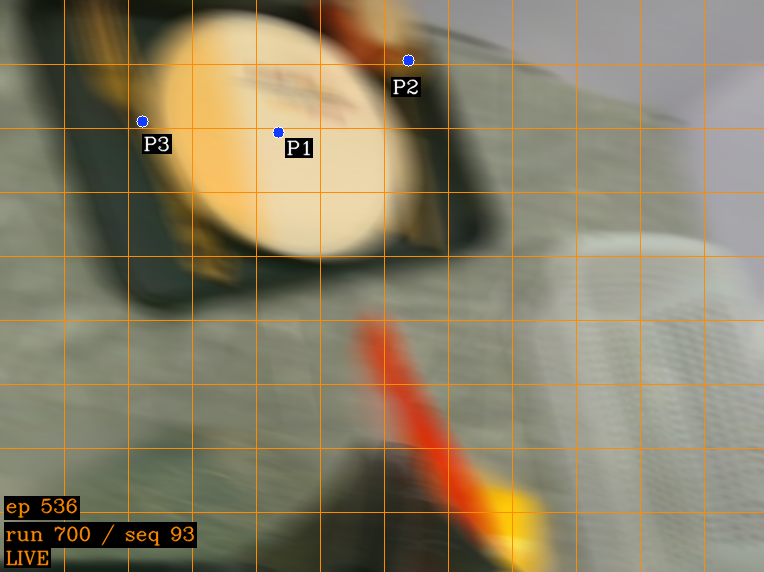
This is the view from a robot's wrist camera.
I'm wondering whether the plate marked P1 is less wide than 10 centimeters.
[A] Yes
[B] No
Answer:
[B] No
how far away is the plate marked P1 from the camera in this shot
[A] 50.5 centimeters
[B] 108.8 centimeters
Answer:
[A] 50.5 centimeters
